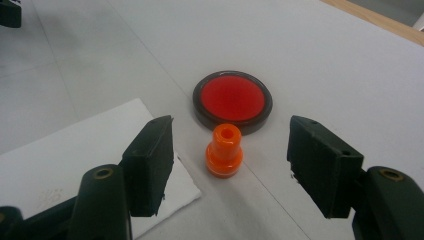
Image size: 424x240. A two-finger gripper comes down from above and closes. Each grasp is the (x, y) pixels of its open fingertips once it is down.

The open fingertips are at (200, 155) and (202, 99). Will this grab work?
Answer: No

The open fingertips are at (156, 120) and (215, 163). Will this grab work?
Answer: No

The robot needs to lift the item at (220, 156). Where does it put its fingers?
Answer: [[189, 153], [256, 165]]

